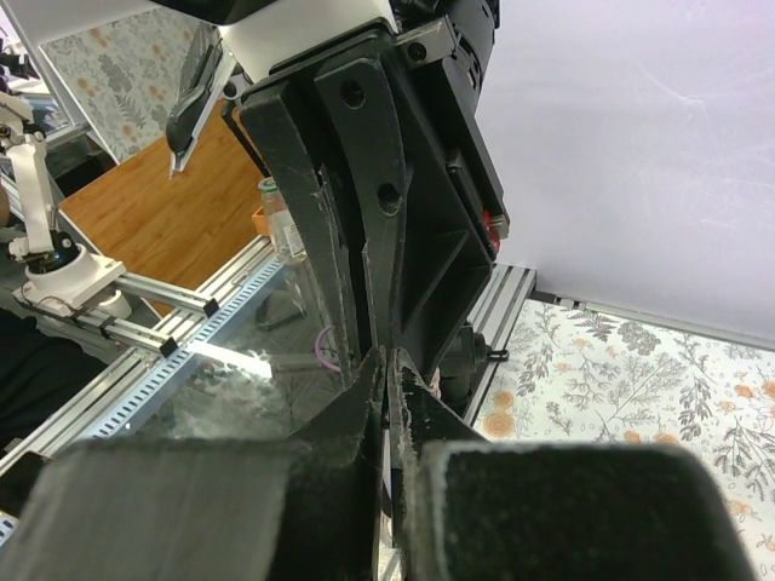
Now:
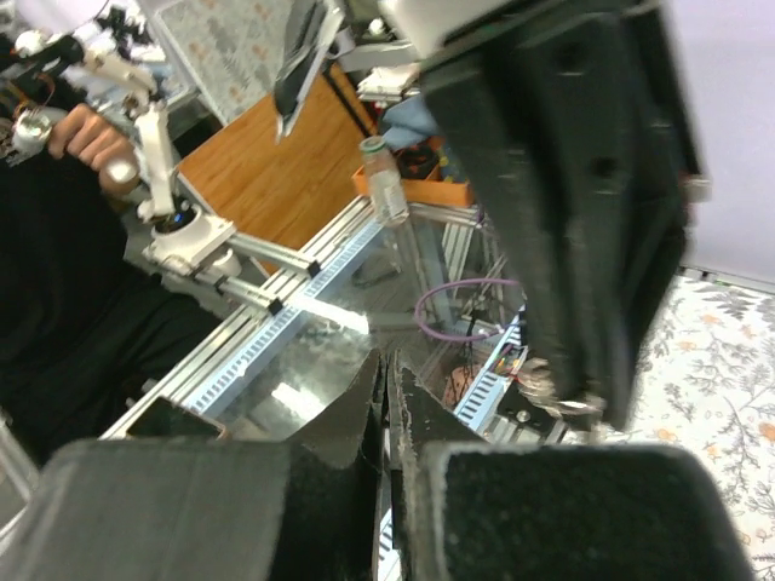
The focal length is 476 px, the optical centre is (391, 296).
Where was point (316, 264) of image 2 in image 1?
[214, 303]
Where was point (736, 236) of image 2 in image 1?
[599, 269]
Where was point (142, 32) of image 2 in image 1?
[22, 63]
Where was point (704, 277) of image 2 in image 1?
[575, 306]
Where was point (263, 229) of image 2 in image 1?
[159, 271]
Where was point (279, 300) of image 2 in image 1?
[173, 340]
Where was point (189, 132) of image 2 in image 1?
[77, 169]
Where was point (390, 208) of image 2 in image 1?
[290, 247]
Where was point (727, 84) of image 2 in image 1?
[578, 139]
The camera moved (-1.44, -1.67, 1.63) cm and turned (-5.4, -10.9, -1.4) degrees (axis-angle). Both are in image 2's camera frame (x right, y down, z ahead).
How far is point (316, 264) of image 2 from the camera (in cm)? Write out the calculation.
In image 1: (214, 303)
Lens distortion: small
Without the rotation = (214, 303) rotated by (5.4, 10.9, 1.4) degrees = (311, 256)
Disparity in y = 256 - 264 = -8 px, too small to triangulate
Estimated depth ≈ 88.7 cm
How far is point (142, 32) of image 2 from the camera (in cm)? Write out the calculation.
In image 1: (22, 63)
Lens distortion: small
Without the rotation = (22, 63) rotated by (5.4, 10.9, 1.4) degrees = (142, 29)
Disparity in y = 29 - 32 = -3 px, too small to triangulate
Estimated depth ≈ 246.3 cm
